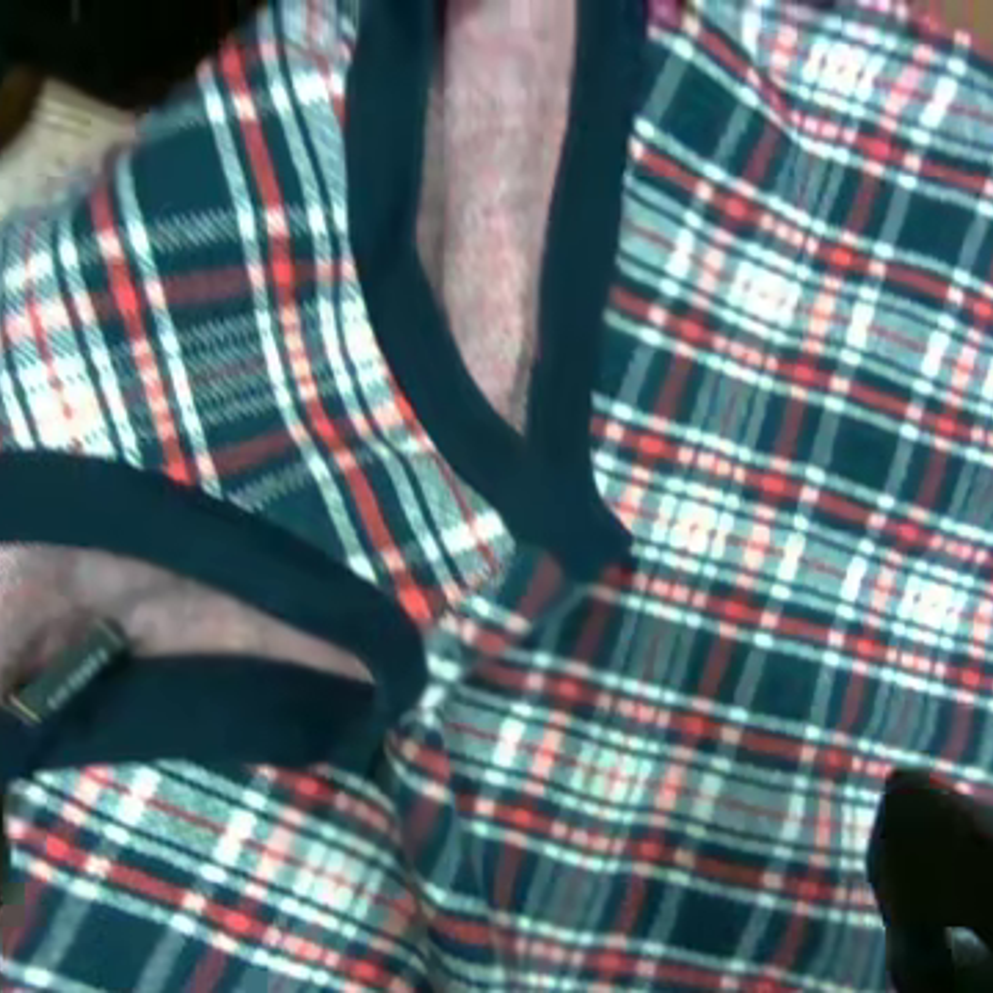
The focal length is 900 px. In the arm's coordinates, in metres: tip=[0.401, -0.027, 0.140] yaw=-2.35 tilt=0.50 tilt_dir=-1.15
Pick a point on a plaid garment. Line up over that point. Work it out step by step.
Plaid garment: pixel (961, 382)
Where the gripper would land: (333, 630)
Gap right in the image: about 0.191 m
Gap up in the image: about 0.074 m
Image right, in the arm's axes = (cos(yaw), sin(yaw)) = (cos(-2.35), sin(-2.35)) = (-0.703, -0.711)
Image up, in the arm's axes = (-sin(yaw), cos(yaw)) = (0.711, -0.703)
Move = gap right * image right + gap up * image up = 0.191 * (-0.703, -0.711) + 0.074 * (0.711, -0.703) = (-0.082, -0.188) m
Target = tip + move = (0.401, -0.027) + (-0.082, -0.188) = (0.319, -0.215) m
Distance to move = sqrt((-0.082)^2 + (-0.188)^2) = 0.205 m
Already lined up (within 0.02 m)? 0.205 >= 0.02, so no
